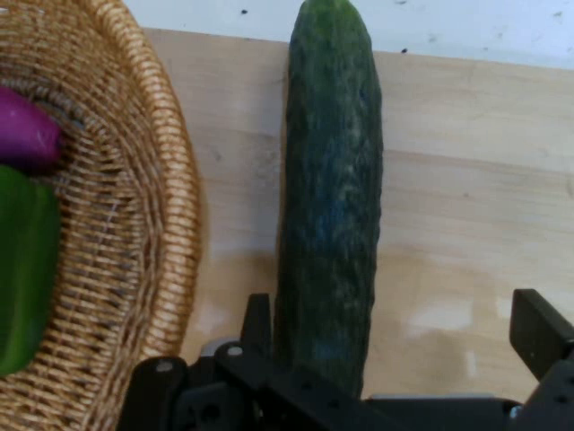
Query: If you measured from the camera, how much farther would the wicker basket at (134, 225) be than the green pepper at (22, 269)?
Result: About 36 millimetres.
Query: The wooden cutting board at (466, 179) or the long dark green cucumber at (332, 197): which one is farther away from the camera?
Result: The wooden cutting board.
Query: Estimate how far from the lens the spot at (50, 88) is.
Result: About 261 millimetres.
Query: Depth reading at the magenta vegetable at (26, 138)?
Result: About 222 millimetres.
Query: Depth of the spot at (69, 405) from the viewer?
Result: About 234 millimetres.
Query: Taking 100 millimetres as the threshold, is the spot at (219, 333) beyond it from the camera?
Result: Yes.
